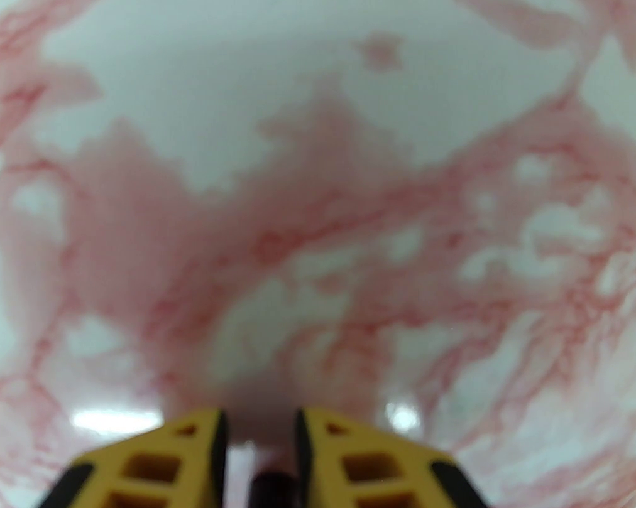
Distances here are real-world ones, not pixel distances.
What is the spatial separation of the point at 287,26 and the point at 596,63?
0.087 m

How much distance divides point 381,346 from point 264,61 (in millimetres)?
68

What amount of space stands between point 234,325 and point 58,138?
0.196ft

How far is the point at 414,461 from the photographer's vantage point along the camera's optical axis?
0.219 feet

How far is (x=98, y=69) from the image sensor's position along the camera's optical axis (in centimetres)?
7.8

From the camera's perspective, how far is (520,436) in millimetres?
106

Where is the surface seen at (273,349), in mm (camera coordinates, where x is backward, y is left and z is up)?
(-94, 10, -22)

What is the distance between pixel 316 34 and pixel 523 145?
0.180ft

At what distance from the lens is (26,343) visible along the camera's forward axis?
0.089m

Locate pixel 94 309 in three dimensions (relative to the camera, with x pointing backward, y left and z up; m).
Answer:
(-0.089, 0.052, -0.014)

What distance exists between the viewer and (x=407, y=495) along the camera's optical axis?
61 millimetres

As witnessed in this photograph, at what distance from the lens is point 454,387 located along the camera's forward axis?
0.100 m

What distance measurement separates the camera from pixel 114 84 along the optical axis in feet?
0.259

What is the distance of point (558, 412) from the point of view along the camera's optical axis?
10.6cm

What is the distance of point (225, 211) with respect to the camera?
87 mm

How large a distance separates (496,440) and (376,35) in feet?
0.369

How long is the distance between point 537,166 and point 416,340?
0.051 m

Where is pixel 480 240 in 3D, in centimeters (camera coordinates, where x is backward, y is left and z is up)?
(-9.3, -3.8, 0.3)
